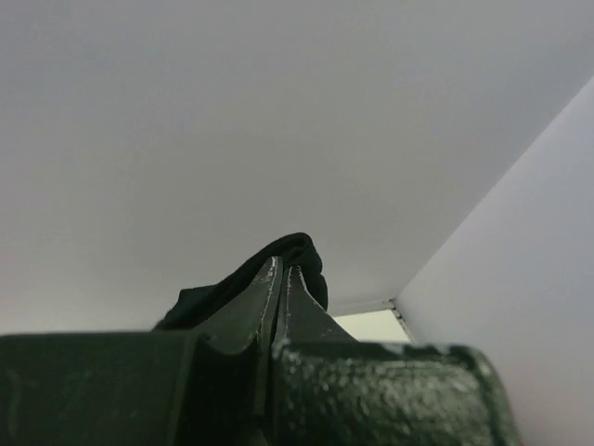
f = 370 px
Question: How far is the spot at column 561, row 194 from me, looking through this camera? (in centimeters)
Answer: 69.6 cm

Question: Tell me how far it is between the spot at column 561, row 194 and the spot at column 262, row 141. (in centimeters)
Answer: 60.8 cm

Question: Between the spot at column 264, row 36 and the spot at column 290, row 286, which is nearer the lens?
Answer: the spot at column 290, row 286

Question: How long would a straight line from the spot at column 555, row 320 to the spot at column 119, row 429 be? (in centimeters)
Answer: 87.8 cm

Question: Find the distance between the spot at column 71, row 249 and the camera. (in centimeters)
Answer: 46.4 cm

